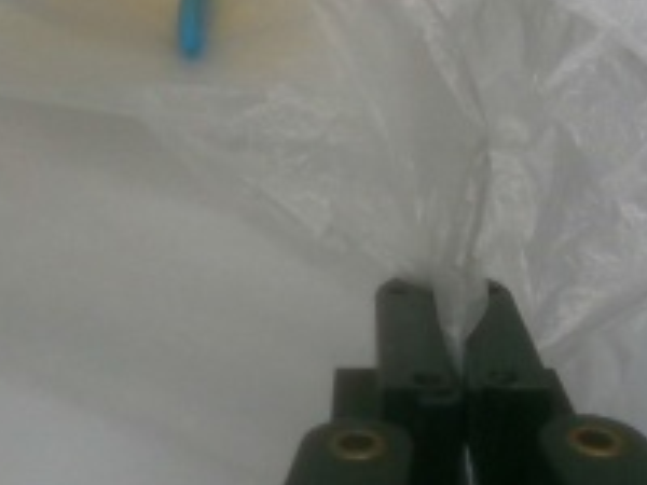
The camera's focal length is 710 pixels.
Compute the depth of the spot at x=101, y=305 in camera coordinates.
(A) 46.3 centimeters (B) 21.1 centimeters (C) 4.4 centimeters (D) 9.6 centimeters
(B) 21.1 centimeters
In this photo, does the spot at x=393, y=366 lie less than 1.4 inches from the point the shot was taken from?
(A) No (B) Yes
(A) No
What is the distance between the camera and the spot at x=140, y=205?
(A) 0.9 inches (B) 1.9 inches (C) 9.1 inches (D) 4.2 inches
(C) 9.1 inches
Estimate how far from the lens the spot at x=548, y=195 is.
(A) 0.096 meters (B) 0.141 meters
(B) 0.141 meters
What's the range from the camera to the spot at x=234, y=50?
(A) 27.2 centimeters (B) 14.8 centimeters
(A) 27.2 centimeters
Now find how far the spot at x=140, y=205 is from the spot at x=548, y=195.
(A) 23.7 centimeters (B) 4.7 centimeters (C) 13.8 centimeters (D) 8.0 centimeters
(C) 13.8 centimeters
